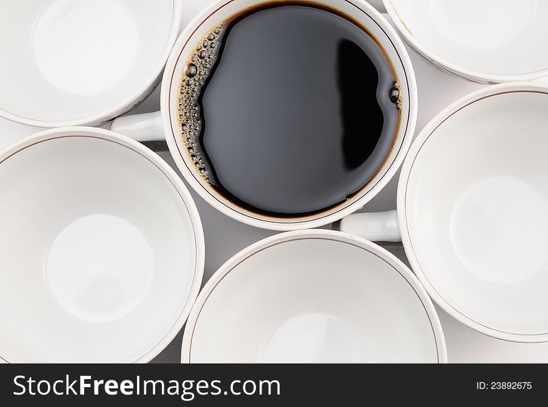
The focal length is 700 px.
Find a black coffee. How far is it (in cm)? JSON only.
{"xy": [289, 109], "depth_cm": 26.4}
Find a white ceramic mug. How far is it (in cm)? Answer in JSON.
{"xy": [314, 306], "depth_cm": 26.6}
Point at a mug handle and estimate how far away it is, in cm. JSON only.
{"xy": [373, 226], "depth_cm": 24.3}
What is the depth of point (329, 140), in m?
0.262
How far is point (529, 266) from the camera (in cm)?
26.3
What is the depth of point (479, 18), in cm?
27.5
